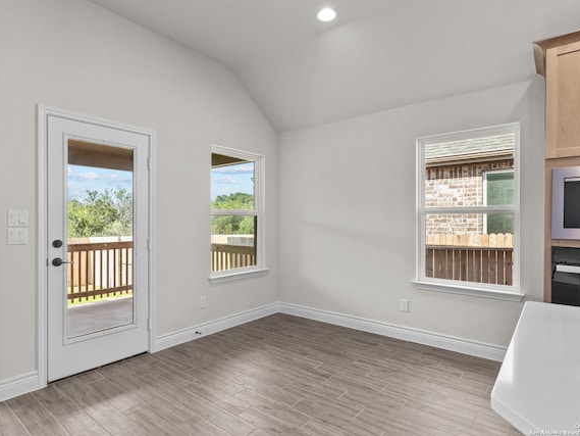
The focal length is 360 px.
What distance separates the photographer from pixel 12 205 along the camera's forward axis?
8.26ft

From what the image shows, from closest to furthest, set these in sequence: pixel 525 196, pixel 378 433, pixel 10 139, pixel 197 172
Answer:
pixel 378 433
pixel 10 139
pixel 525 196
pixel 197 172

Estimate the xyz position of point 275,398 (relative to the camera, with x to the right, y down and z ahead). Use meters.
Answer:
(-0.10, 1.28, 2.53)

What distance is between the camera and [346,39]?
3.32 meters

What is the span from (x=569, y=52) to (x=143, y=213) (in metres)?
3.46

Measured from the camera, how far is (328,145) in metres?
4.34

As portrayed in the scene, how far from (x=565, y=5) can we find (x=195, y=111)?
3.21m

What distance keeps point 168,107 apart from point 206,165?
2.27 feet

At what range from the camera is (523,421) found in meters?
0.66

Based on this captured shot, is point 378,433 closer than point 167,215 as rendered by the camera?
Yes

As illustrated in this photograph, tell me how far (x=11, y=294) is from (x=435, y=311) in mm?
3594

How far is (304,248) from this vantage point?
459cm

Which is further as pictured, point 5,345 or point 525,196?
point 525,196

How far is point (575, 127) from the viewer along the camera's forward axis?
7.32 feet

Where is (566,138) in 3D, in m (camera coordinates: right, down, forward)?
(1.75, -0.51, 2.26)

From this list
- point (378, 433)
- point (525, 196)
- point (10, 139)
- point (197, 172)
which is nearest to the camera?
point (378, 433)

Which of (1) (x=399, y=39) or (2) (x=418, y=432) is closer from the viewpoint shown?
(2) (x=418, y=432)

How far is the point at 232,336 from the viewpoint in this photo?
12.6 ft

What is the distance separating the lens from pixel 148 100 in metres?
3.33

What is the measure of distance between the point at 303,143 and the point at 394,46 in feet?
5.53

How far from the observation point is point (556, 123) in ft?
7.52

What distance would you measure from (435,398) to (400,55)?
2.88 meters

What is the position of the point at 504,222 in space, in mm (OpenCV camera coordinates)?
(1973, 37, 3273)
